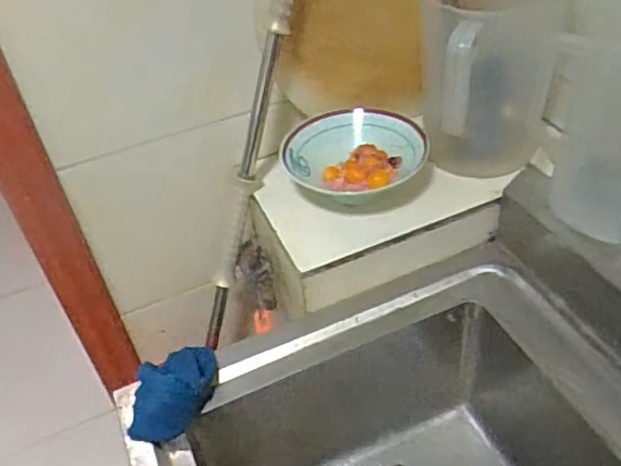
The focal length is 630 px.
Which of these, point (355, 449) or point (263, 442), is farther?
point (355, 449)

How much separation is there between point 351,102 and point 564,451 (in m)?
0.580

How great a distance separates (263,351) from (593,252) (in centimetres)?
43.7

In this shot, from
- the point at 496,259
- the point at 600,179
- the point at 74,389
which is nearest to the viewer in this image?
the point at 600,179

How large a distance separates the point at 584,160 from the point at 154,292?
694 millimetres

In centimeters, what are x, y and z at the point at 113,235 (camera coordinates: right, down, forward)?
(-30.8, 0.4, 99.2)

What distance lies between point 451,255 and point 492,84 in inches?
9.47

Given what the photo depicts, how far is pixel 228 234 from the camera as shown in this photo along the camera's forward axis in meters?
0.994

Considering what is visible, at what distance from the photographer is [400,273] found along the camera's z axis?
876mm

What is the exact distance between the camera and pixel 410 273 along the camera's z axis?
0.880 meters

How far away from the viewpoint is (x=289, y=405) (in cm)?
81.8

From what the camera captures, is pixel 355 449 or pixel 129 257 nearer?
pixel 355 449

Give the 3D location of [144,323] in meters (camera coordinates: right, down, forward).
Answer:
(-0.289, 0.158, 1.101)

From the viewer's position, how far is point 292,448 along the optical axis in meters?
0.870

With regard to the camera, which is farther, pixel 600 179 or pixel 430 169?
pixel 430 169

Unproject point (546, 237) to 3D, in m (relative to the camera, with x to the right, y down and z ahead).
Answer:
(0.316, 0.007, 0.849)

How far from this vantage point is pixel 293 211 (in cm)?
92.1

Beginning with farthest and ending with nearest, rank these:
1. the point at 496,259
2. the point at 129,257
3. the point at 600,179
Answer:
the point at 129,257, the point at 496,259, the point at 600,179

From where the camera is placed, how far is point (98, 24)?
85.5cm

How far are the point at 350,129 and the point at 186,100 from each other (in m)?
0.277

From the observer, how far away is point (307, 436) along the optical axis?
2.855 ft

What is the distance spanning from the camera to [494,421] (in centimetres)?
93.8

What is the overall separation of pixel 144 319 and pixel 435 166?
0.559 metres
